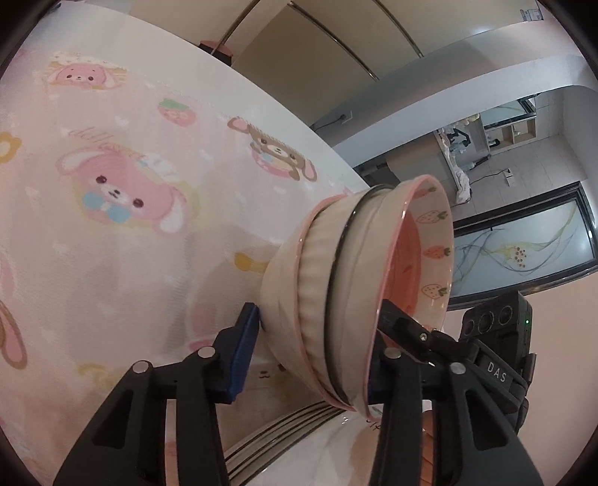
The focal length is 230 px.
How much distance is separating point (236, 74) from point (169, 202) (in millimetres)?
167

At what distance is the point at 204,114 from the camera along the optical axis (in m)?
0.148

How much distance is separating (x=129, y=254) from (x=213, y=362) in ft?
0.245

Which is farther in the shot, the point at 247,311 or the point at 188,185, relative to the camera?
the point at 188,185

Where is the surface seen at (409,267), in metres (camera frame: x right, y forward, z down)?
(0.083, 0.158, 0.013)

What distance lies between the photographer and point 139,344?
0.089 m

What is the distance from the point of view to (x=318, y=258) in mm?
86

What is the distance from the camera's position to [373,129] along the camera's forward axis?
113.1 centimetres

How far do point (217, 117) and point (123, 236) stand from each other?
12.0 cm

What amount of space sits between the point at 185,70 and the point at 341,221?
7.79 inches

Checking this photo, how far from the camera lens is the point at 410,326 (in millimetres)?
121

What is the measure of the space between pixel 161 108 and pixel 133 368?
164mm

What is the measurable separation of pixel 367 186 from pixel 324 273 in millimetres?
264

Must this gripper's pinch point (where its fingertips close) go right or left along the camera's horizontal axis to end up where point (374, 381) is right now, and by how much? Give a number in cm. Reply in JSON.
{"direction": "right", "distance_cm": 2.6}

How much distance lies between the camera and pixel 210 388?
6.1 centimetres

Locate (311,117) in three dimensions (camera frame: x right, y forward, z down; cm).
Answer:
(6.9, 102.9, -67.1)

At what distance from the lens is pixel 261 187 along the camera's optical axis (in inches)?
6.77

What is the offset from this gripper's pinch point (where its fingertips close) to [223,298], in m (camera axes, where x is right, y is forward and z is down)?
(-0.044, 0.000, -0.005)

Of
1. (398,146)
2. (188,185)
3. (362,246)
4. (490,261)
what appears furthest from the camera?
(490,261)

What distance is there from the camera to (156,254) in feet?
0.356

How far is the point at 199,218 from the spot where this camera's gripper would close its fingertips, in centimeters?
8.1

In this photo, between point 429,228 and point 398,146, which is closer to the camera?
point 429,228

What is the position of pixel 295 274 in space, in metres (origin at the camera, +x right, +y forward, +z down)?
(-0.001, 0.089, 0.010)

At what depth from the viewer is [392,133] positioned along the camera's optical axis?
1.133m

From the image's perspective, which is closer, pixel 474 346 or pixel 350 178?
pixel 474 346

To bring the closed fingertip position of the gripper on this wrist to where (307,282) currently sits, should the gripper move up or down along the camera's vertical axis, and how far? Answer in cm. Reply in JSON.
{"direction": "up", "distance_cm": 2.2}

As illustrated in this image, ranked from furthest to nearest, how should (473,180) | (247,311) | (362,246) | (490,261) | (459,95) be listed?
(473,180), (490,261), (459,95), (247,311), (362,246)
